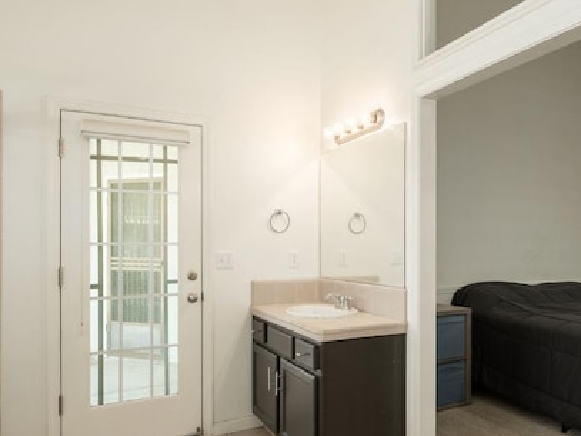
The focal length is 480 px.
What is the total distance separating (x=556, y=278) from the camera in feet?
15.1

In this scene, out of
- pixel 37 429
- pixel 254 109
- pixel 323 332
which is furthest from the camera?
pixel 254 109

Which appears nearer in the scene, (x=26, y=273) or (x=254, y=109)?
(x=26, y=273)

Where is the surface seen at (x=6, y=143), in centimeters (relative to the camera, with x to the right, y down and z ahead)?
(-154, -40, 281)

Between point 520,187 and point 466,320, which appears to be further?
point 520,187

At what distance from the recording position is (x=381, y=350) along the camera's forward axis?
243 centimetres

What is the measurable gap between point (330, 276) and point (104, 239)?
1445mm

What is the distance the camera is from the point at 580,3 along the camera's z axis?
1635 millimetres

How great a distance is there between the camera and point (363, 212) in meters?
2.94

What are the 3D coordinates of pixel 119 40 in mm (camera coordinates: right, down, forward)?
(-1025, -1068, 3063)

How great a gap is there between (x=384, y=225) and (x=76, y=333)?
1885 millimetres

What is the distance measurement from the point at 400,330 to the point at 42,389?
2021 millimetres

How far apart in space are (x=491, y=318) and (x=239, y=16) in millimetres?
2924

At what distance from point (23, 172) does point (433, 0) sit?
7.91 feet

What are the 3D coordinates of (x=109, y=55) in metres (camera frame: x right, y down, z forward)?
(-1.08, -0.97, 3.04)

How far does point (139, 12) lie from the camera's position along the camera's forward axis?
3107 millimetres

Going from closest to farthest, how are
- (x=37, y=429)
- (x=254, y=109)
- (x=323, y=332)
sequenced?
(x=323, y=332) → (x=37, y=429) → (x=254, y=109)

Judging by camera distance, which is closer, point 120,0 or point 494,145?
point 120,0

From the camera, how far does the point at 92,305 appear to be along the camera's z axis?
115 inches

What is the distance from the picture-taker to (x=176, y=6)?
3.20 m

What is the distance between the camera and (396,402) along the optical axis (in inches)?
96.5

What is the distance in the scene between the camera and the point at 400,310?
2.52 m

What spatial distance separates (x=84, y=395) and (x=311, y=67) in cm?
258
